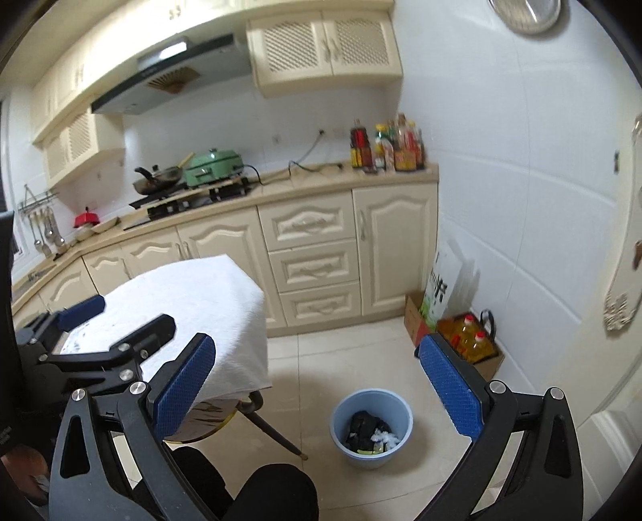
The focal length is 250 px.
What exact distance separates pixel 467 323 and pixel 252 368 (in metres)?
0.827

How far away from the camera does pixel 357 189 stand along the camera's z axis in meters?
0.958

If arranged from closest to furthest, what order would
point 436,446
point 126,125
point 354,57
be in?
point 436,446 → point 354,57 → point 126,125

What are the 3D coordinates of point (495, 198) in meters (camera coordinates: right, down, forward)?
(0.567, -0.204, 0.613)

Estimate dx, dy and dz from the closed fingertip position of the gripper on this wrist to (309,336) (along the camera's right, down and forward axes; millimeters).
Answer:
(-37, 354, 1154)

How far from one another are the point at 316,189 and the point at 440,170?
54.4cm

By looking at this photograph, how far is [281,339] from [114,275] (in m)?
1.032

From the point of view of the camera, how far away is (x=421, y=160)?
98.7 cm

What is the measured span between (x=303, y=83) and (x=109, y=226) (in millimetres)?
1554

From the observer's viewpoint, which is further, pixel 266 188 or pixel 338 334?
pixel 338 334

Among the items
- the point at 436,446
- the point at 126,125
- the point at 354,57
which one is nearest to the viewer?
the point at 436,446

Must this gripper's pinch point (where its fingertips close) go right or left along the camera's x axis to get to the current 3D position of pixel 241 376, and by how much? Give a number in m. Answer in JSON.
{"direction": "left", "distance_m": 0.112}

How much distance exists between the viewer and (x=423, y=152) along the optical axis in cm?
100.9

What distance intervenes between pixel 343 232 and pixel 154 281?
0.752 meters

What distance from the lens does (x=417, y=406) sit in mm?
820

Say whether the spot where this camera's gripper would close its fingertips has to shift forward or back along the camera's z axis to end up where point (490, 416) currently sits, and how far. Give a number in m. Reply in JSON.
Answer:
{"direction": "back", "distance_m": 0.075}

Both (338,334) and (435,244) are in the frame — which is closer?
(435,244)

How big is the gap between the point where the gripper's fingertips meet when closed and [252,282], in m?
0.389

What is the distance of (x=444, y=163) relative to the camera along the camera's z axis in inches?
34.07

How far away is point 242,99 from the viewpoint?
1.205 meters

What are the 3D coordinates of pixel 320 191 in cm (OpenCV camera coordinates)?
(1.8, -28.5, 95.2)

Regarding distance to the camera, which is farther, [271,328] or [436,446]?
[271,328]

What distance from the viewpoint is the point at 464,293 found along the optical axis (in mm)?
816

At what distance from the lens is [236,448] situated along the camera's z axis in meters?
0.727

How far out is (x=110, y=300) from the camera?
20.15 inches

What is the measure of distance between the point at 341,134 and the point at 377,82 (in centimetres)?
40.5

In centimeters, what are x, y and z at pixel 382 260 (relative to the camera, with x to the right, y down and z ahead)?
(31.1, -1.4, 112.0)
